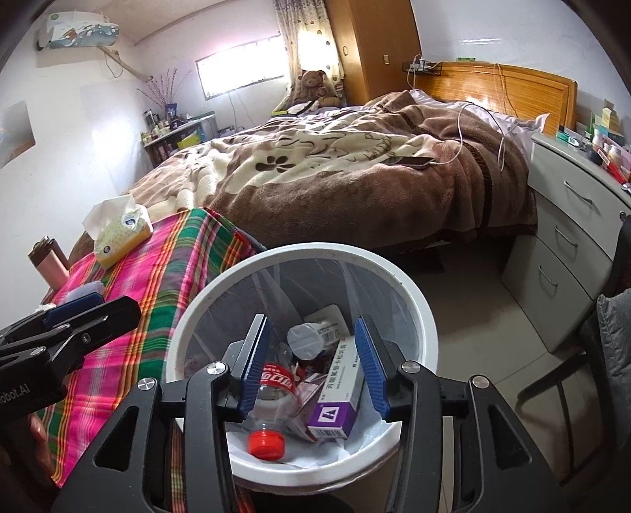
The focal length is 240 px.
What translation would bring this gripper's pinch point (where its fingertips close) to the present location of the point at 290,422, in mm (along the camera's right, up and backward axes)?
(-18, -110, -59)

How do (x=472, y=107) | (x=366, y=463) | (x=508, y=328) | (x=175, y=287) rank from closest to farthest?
(x=366, y=463) < (x=175, y=287) < (x=508, y=328) < (x=472, y=107)

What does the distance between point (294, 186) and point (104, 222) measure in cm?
45.7

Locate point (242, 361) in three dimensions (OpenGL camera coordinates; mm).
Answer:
(-24, -36, -81)

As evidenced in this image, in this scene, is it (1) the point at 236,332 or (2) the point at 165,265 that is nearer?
(1) the point at 236,332

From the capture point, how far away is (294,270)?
0.289 meters

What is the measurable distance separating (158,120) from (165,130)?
289 millimetres

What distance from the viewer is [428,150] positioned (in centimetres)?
59.1

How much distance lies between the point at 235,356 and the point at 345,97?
2.696 metres

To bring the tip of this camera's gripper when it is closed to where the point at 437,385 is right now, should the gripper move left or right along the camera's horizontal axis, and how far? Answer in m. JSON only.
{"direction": "right", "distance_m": 0.040}

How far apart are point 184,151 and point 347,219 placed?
1450mm

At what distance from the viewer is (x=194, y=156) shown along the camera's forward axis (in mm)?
1186

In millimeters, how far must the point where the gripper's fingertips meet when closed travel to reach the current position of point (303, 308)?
195

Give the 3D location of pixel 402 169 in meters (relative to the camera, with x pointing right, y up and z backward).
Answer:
(0.226, 0.225, -0.527)

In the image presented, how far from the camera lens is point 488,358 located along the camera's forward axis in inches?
21.43

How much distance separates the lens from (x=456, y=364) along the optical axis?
56.5 cm

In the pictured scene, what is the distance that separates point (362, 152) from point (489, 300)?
67.6cm

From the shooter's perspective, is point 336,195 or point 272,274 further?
point 336,195

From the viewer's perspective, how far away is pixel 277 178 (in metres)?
0.652

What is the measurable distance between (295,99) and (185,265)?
2.396 m

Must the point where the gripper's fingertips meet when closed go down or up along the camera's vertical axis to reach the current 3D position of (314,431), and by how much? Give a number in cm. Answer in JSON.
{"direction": "down", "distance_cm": 12.0}

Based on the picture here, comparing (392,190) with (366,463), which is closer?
(366,463)

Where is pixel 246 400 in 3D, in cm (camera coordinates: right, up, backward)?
(-2.0, -4.4, -6.7)

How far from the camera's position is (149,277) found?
298mm

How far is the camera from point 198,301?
0.787ft

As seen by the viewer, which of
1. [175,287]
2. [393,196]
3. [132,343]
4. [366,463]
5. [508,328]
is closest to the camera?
[366,463]

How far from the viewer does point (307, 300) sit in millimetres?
316
